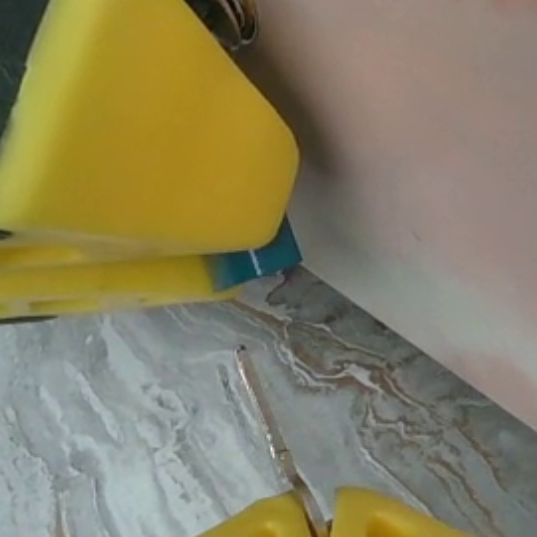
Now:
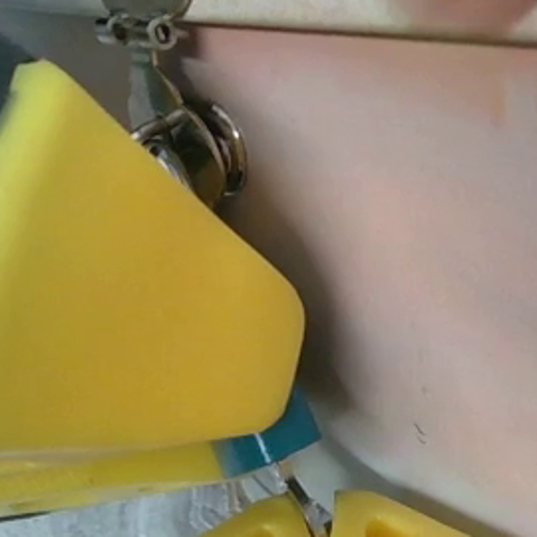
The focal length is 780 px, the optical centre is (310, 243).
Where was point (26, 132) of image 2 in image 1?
moved
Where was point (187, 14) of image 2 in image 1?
moved
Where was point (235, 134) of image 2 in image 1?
moved
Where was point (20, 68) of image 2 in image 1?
moved
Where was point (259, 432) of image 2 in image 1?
moved
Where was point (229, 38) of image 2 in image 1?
moved
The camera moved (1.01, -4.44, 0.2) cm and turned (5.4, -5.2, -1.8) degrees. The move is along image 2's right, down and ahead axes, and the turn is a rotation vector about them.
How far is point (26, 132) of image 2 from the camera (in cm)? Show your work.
In image 1: it moved, so can't triangulate
Depth by eye ≈ 6.5 cm
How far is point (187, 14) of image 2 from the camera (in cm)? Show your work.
In image 1: it moved, so can't triangulate
Depth by eye ≈ 8.9 cm
